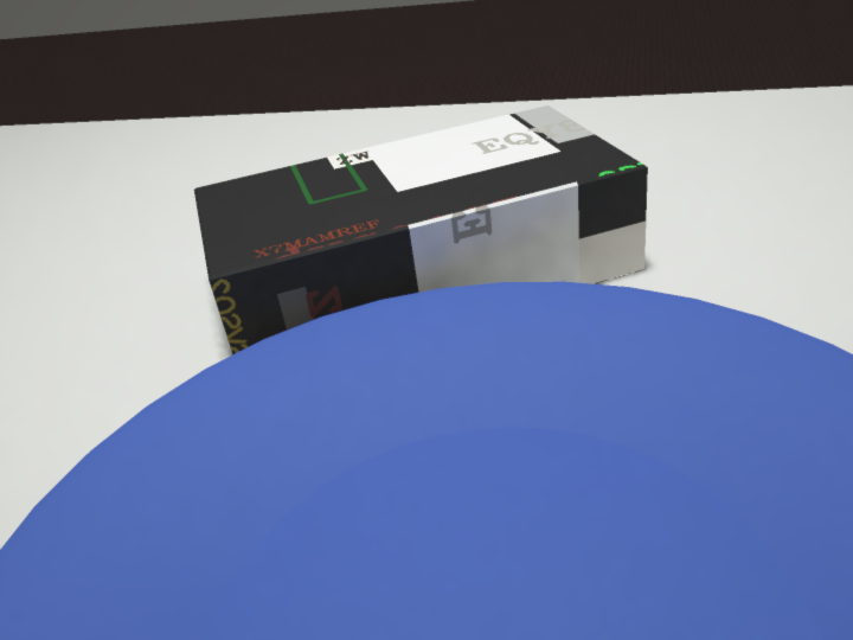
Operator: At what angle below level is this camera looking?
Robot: 33°
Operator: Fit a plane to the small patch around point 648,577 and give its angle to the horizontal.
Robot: 0°
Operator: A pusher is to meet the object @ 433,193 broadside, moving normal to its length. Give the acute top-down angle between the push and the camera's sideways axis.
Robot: 77°
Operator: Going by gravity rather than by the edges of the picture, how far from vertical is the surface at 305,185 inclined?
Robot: 90°
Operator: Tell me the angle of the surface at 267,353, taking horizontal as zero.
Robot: 22°
